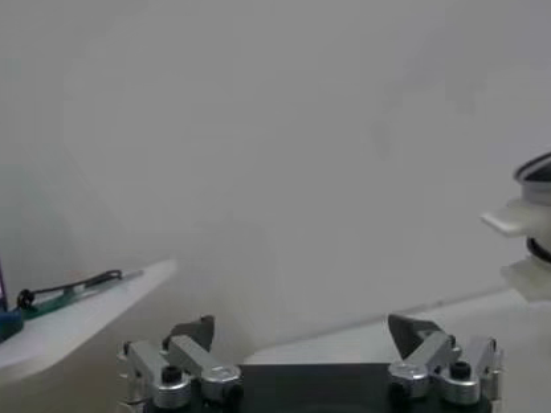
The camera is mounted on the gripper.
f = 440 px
Camera distance of pixel 351,29?
Answer:
68.9 cm
Camera distance of pixel 154,90?
Answer:
75.3 cm
Camera distance of pixel 243,182?
Answer:
74.9 cm
Camera distance of pixel 62,346?
Answer:
38.4 cm
Camera distance of pixel 61,46?
Answer:
77.0 cm
Camera distance of pixel 227,306?
Answer:
78.7 cm
what is distance of pixel 252,126 to the camera
Answer:
73.3 cm
Give me the direct distance from pixel 351,29 to pixel 154,90.
Answer:
34.0 cm
